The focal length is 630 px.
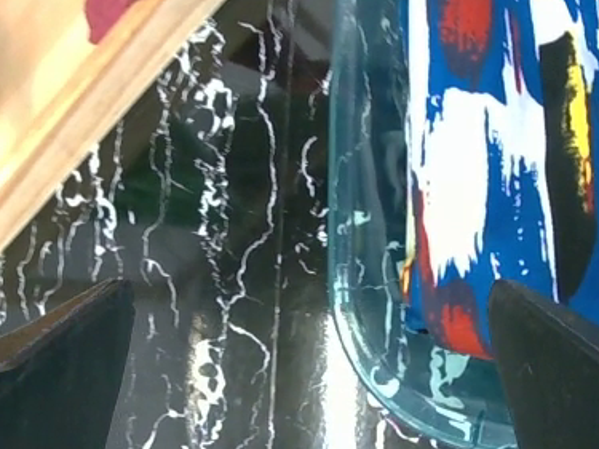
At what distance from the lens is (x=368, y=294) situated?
399mm

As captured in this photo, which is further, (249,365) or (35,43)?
(35,43)

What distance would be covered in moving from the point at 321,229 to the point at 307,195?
2.6 cm

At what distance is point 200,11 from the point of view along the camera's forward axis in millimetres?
465

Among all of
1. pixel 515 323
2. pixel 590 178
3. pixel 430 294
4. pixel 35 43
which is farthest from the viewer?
pixel 35 43

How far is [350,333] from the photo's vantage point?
0.400 m

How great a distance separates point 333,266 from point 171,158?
0.157 metres

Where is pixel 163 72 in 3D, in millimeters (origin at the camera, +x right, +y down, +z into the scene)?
(-106, -119, 489)

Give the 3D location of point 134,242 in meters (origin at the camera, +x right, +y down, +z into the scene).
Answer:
(-0.126, 0.013, 0.484)

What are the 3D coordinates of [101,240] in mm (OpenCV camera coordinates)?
(-156, 12, 499)

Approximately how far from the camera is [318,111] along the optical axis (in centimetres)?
42.7

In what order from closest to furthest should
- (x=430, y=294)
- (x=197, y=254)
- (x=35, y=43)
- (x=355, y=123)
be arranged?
(x=430, y=294) → (x=355, y=123) → (x=197, y=254) → (x=35, y=43)

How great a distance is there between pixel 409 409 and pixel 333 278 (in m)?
0.124

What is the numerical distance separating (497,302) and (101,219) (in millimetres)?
413

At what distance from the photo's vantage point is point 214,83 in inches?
18.39

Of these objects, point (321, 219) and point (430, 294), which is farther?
point (321, 219)

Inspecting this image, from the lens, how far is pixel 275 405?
41.9 centimetres

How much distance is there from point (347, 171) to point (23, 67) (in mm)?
324

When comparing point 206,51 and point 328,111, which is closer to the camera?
point 328,111

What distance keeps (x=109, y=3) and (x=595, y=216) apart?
38.7cm

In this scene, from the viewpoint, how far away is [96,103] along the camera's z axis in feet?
1.563

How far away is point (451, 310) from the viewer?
0.306m

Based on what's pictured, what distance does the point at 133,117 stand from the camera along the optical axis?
49.8cm
